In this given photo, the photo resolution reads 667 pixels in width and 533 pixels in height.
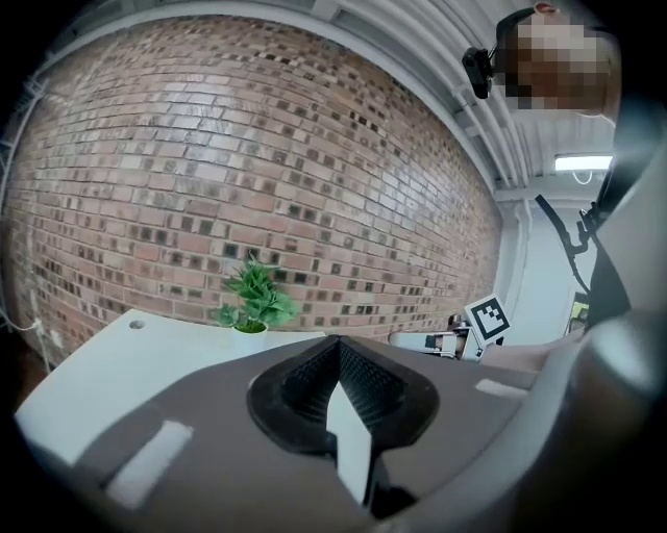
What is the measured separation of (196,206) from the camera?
1.330ft

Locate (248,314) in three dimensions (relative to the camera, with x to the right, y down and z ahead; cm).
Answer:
(-24.3, 14.5, 39.8)

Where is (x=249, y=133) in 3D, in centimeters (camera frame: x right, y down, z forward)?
(-30.9, -47.1, 43.0)

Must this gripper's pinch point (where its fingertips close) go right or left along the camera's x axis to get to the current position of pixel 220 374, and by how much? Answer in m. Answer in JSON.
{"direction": "left", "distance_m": 0.062}

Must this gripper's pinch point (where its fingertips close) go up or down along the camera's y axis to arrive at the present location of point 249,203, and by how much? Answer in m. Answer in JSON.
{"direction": "up", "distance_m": 0.260}

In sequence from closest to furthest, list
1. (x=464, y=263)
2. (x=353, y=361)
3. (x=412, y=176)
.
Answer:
1. (x=353, y=361)
2. (x=412, y=176)
3. (x=464, y=263)

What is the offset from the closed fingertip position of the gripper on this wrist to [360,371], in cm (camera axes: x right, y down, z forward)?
(0.7, 1.0, -2.9)

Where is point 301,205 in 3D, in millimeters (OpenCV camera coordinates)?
(-124, -217, 559)

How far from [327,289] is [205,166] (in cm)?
65.8

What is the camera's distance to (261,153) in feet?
1.524

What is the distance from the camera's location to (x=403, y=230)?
798mm

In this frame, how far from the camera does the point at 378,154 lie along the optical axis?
66.6 cm

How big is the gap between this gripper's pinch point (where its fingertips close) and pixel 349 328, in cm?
68.8

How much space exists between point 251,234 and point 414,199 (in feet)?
2.765

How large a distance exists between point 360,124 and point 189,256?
35.64 inches

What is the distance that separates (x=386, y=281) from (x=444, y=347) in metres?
0.616

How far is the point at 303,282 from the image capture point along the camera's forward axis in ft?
1.998

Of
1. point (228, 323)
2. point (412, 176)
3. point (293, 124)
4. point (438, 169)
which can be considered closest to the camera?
point (228, 323)

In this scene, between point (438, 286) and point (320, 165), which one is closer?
point (320, 165)

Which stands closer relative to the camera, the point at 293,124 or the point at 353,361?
the point at 353,361

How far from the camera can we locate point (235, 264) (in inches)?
19.34

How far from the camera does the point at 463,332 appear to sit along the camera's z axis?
18.7cm

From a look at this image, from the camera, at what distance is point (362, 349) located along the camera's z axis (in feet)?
0.293

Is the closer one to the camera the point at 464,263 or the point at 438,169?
the point at 438,169

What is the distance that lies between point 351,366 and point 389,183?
82.3 cm

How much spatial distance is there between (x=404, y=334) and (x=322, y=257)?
1.488ft

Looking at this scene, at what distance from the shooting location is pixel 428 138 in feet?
2.680
